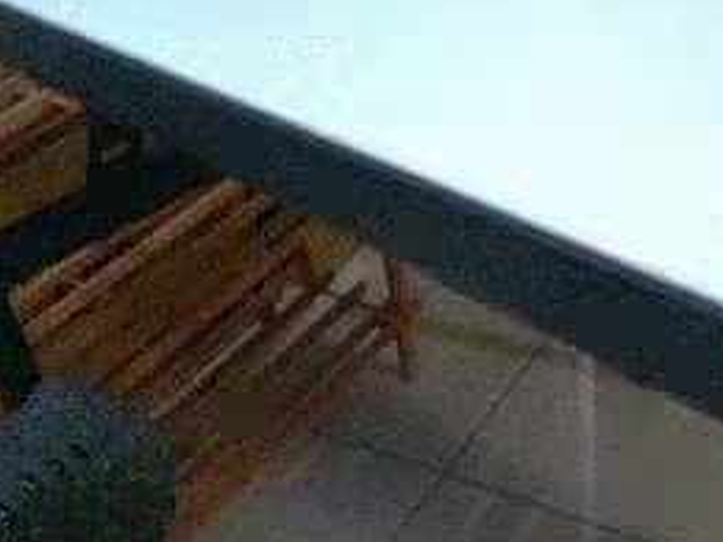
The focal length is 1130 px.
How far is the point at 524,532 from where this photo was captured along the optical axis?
0.980 m

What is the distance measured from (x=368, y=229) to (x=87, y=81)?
0.095 m

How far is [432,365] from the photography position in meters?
1.178

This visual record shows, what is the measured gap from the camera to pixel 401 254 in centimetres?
19.8

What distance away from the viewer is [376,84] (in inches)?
8.21

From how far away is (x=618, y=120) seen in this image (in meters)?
0.185

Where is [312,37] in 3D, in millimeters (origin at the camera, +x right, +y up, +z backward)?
(-9, 47, -230)

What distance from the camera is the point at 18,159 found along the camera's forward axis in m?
0.766

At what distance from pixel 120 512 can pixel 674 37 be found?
149 mm

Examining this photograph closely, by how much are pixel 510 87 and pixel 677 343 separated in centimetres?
6.5

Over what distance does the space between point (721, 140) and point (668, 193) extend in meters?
0.017

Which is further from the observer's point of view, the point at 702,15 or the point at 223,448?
the point at 223,448

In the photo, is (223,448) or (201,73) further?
(223,448)

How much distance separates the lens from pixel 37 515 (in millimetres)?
78

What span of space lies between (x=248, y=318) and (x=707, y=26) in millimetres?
896

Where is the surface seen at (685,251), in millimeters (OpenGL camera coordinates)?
(45, 3, -152)

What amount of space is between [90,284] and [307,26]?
62.7cm

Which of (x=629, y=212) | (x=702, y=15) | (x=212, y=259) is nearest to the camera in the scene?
(x=629, y=212)

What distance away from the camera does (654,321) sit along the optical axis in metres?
0.154

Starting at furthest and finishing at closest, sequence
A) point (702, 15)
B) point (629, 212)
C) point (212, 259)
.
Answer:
point (212, 259) → point (702, 15) → point (629, 212)

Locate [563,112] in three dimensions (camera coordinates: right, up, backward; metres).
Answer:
(0.034, 0.027, -0.189)

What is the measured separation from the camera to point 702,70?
0.636 feet

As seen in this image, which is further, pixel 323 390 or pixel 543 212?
pixel 323 390
